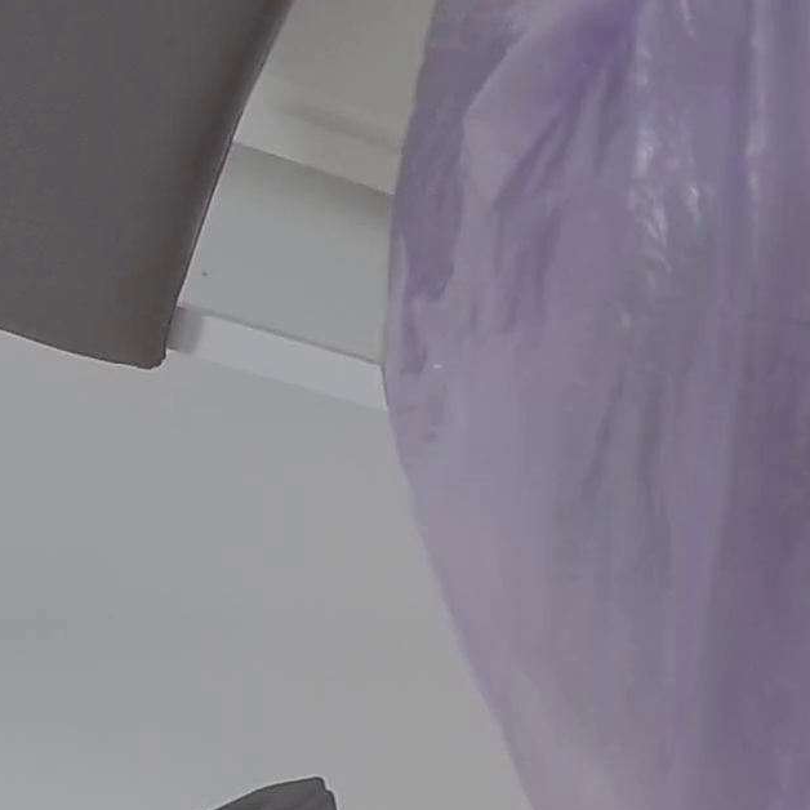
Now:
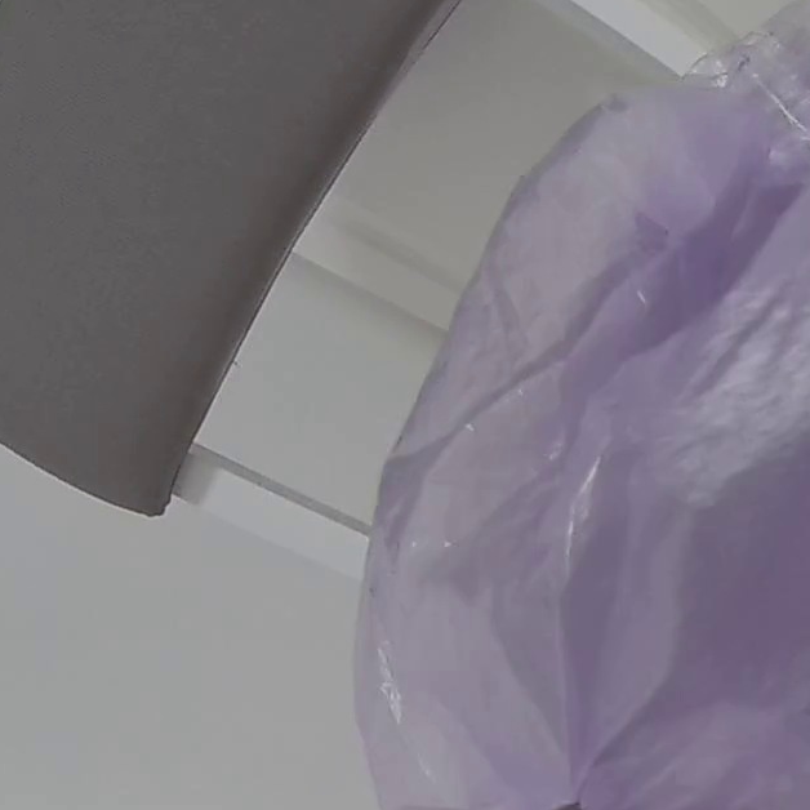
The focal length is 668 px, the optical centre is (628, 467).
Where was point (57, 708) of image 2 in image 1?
[86, 615]
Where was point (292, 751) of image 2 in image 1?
[315, 618]
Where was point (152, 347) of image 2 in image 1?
[131, 205]
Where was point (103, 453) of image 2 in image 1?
[96, 311]
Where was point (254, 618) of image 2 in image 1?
[260, 501]
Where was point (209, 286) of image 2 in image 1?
[176, 141]
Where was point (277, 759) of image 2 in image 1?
[303, 627]
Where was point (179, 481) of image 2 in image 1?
[172, 333]
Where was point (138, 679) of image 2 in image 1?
[159, 573]
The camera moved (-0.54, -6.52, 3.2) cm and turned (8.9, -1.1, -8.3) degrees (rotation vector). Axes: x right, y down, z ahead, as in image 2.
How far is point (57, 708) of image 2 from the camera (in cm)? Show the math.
Match in image 1: (86, 615)
Lens distortion: too large to triangulate
Depth by eye ≈ 41.3 cm
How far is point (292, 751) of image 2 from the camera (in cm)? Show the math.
Match in image 1: (315, 618)
Lens distortion: too large to triangulate
Depth by eye ≈ 52.3 cm
